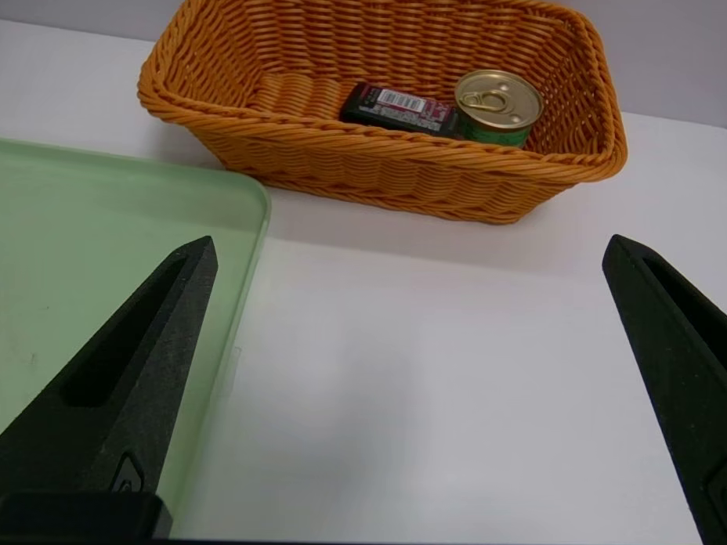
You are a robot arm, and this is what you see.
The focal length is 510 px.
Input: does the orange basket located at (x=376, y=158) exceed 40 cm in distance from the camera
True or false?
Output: False
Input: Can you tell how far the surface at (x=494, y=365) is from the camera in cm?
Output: Around 30.5 cm
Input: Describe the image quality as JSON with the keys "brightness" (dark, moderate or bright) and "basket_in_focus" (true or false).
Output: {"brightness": "moderate", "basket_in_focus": true}
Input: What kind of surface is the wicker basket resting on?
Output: A smooth white tabletop
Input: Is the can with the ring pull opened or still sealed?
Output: Still sealed
